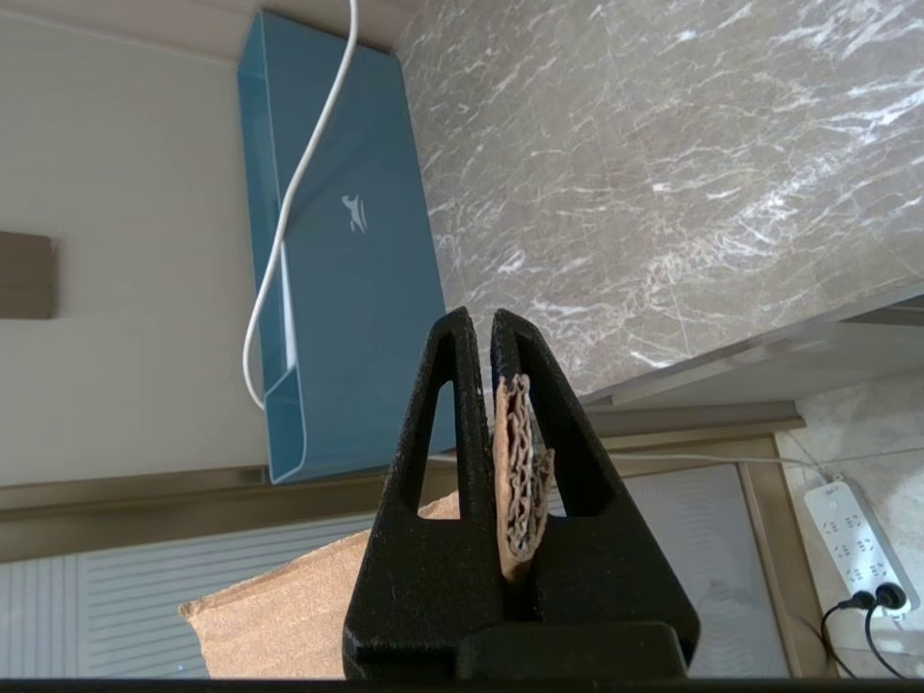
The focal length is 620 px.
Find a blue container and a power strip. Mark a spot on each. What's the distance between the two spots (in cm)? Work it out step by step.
Blue container: at (352, 242), depth ≈ 69.4 cm
Power strip: at (858, 539), depth ≈ 113.5 cm
Offset across the image ≈ 99.7 cm
Depth offset = 113.5 - 69.4 = 44.1 cm
Total distance = sqrt(offset across the image^2 + depth offset^2) = sqrt(99.7^2 + 44.1^2) = 109.0 cm
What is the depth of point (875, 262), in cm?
34.6
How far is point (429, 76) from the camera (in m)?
0.775
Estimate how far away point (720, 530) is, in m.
1.175
